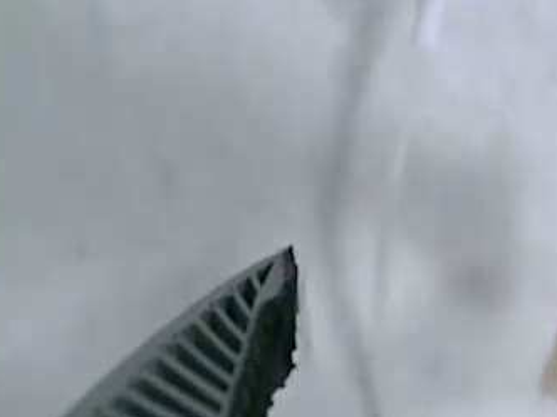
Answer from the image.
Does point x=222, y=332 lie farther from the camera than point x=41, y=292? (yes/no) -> No
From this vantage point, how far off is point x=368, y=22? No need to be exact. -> 131mm
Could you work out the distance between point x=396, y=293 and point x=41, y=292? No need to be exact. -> 67mm
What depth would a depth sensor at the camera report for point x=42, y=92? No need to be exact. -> 142mm
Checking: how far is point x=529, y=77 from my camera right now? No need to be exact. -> 129mm
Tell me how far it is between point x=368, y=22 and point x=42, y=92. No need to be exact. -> 61mm
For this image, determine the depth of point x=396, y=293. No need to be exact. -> 140mm
